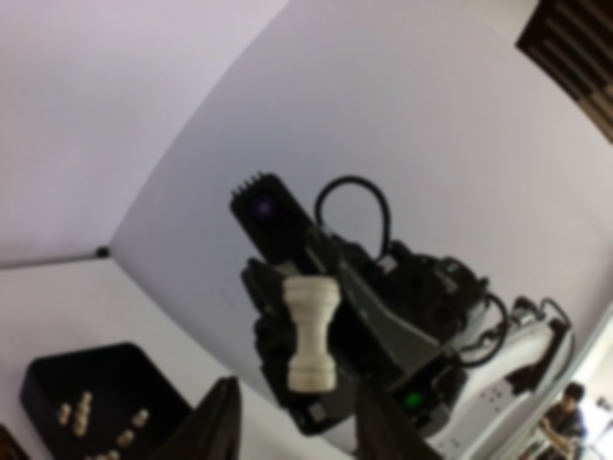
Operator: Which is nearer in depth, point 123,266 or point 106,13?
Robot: Point 106,13
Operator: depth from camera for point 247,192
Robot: ~0.19 m
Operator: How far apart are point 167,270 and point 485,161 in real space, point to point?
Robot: ~0.70 m
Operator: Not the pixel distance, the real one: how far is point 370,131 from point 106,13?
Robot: ~0.50 m
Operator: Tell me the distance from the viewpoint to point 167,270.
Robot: ~0.66 m
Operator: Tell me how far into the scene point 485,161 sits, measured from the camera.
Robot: ~0.57 m
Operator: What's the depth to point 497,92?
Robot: ~0.57 m
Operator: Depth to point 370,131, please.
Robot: ~0.61 m
